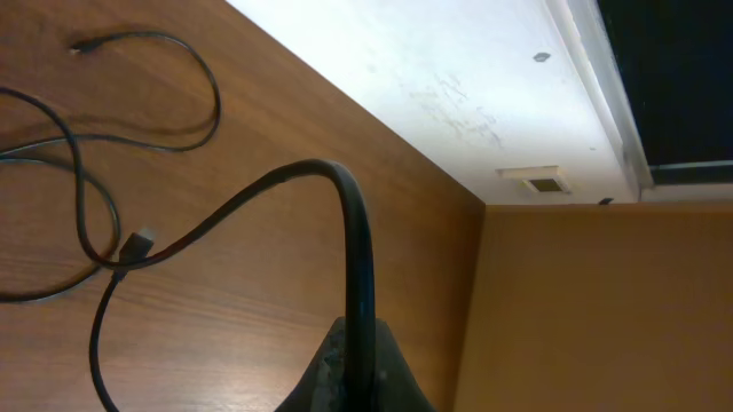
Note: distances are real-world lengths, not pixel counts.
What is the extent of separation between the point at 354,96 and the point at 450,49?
0.226 m

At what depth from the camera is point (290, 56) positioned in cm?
59.4

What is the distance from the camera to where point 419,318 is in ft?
2.787

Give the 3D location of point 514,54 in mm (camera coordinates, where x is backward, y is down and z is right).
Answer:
(-491, -202, 196)

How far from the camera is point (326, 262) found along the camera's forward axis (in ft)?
2.127

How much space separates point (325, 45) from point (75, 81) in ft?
1.054

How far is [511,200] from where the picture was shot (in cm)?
101.8

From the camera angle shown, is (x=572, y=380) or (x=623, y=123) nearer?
(x=623, y=123)

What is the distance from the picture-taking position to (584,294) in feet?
2.782

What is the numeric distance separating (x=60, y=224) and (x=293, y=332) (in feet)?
1.136

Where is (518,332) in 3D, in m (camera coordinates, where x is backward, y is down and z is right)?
(-0.916, 0.312, 0.374)

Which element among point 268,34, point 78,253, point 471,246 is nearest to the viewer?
point 78,253

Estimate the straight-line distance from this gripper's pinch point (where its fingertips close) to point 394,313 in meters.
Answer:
0.716

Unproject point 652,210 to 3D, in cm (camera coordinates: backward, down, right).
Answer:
(-82.0, 0.8, 63.5)

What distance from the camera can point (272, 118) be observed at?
57.1 cm

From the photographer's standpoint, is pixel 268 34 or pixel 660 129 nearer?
pixel 268 34

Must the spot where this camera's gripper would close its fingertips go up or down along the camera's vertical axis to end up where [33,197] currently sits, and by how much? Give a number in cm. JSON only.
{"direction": "up", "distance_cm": 4.3}

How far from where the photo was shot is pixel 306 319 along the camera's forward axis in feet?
2.021

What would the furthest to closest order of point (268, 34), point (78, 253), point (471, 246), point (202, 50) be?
point (471, 246) → point (268, 34) → point (202, 50) → point (78, 253)

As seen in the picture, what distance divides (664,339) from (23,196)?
1.032 m

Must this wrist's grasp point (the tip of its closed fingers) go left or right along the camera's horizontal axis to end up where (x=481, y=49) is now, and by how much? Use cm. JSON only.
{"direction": "right", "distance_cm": 15.5}

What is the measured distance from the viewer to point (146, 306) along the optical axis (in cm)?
44.2

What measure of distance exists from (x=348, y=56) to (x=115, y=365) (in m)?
0.513

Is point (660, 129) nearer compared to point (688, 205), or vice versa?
point (660, 129)

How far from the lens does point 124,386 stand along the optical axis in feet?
1.396

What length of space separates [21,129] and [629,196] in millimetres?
1041

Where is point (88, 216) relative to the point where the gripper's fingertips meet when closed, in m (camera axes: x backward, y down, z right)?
(-0.307, -0.022, -0.303)
